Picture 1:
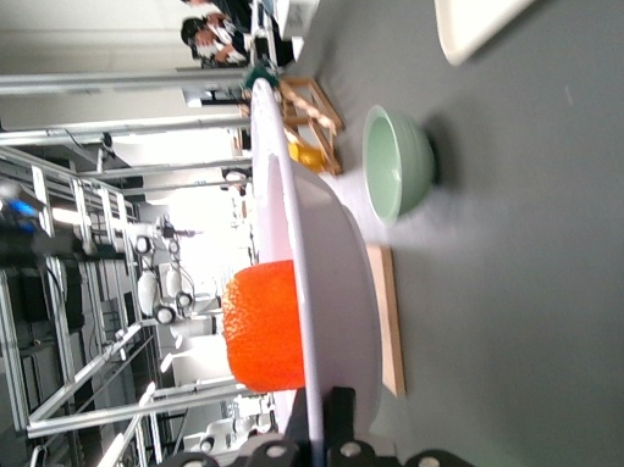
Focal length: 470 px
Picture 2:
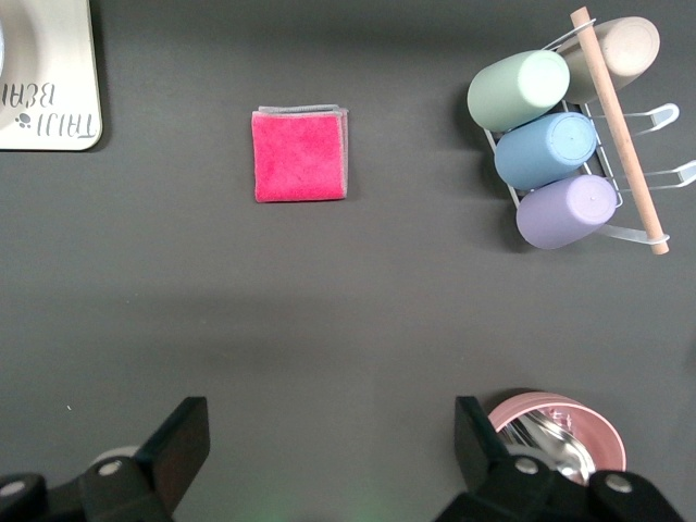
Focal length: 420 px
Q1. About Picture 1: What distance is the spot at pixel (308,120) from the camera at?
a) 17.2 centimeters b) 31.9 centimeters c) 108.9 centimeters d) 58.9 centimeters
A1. c

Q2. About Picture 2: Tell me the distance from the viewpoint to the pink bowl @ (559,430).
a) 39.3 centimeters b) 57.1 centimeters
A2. b

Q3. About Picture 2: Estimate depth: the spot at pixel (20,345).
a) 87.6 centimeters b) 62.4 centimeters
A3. b

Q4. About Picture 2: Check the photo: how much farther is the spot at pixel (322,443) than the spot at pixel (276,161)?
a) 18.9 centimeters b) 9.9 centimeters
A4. b

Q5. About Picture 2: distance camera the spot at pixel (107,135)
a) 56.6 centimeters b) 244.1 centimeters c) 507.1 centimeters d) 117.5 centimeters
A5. a

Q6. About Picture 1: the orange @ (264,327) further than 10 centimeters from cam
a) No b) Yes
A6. b

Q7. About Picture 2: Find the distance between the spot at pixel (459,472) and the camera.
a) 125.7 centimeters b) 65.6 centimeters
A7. b

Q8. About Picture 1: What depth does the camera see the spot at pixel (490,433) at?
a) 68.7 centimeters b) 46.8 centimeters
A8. b

